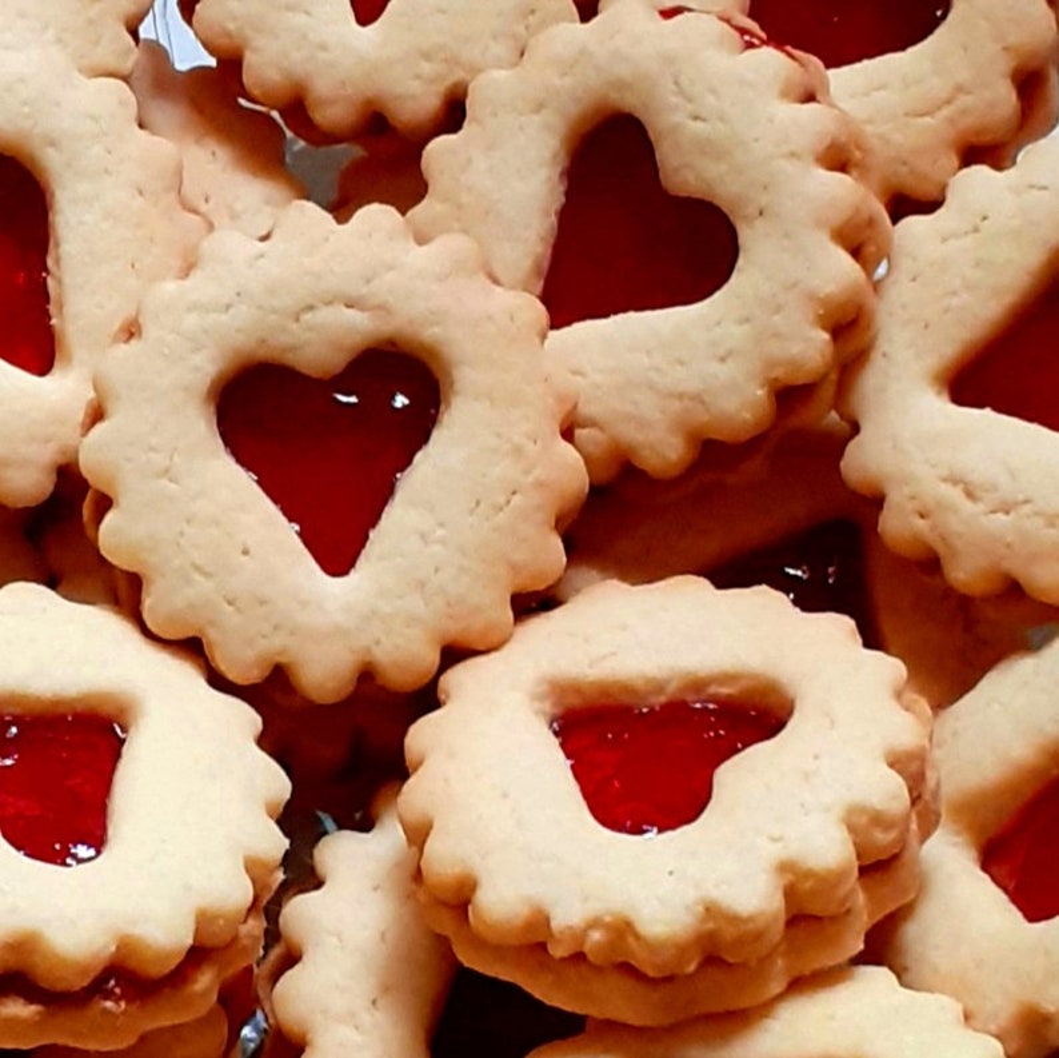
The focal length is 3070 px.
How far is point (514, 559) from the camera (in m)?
0.317
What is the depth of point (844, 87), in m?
0.343
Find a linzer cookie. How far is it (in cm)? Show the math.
Pixel: (666, 801)
Edges: (414, 841), (926, 757)
Size in the image = sqrt((926 - 414)^2 + (841 - 757)^2) = 519 px
True size: about 5.0 cm
Depth = focal length * true size / size in the image = 3070 * 5.0 / 519 = 29.6 cm
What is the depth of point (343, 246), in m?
0.321
